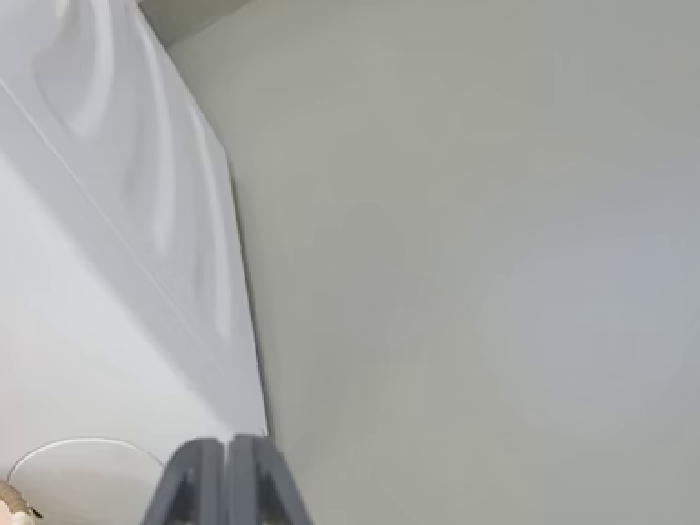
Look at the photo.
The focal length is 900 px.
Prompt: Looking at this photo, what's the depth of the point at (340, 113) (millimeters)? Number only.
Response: 829

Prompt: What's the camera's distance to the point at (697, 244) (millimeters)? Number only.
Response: 578

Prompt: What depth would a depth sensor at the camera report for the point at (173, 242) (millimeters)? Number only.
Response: 567

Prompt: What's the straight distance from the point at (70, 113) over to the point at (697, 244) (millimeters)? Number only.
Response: 380

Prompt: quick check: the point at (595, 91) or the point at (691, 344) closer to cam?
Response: point at (691, 344)

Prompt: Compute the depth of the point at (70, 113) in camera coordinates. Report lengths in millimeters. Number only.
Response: 487

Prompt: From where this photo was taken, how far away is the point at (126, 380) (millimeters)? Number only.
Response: 483

